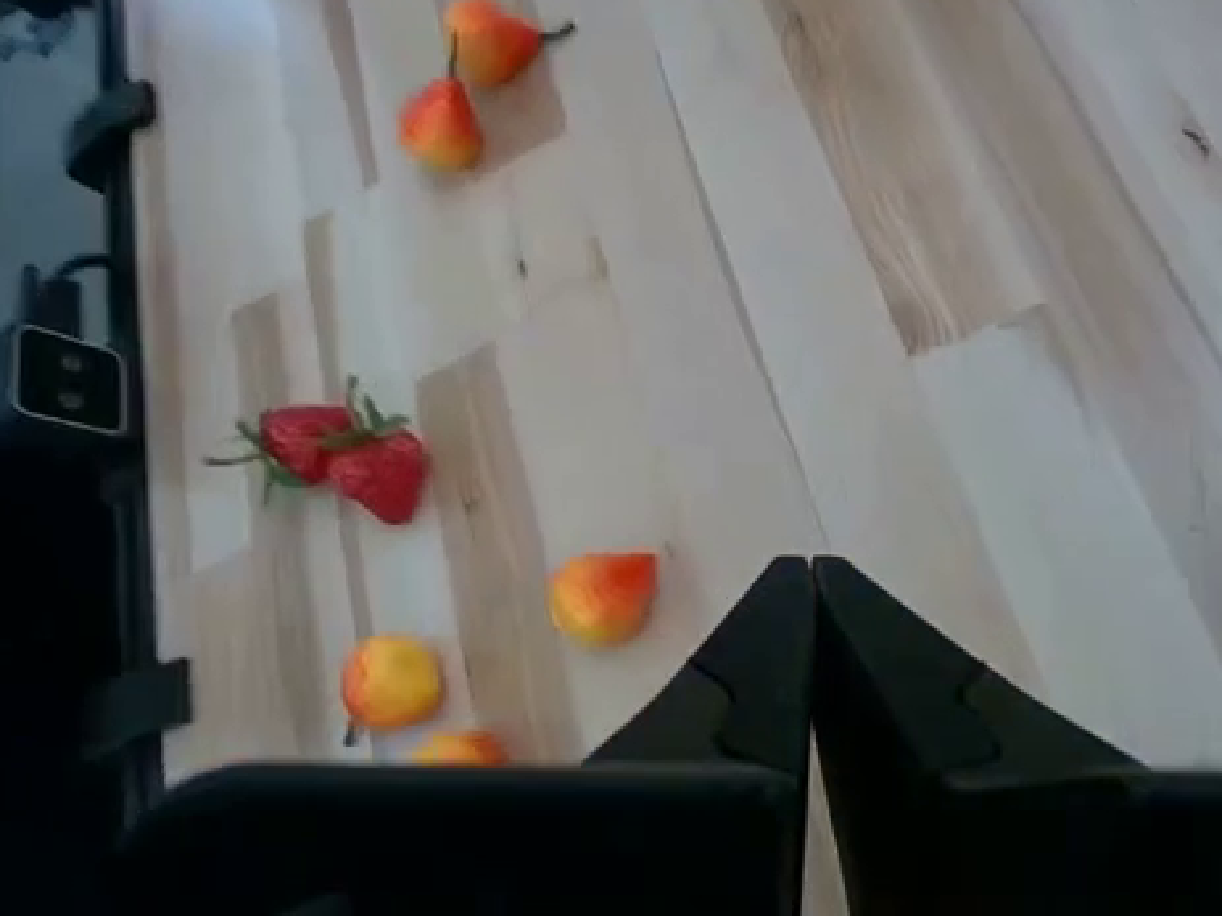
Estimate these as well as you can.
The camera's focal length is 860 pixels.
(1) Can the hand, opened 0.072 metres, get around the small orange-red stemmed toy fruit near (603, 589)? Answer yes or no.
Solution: Yes
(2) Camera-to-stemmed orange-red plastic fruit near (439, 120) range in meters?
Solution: 0.336 metres
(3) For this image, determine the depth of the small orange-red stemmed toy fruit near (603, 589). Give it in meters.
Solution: 0.259 metres
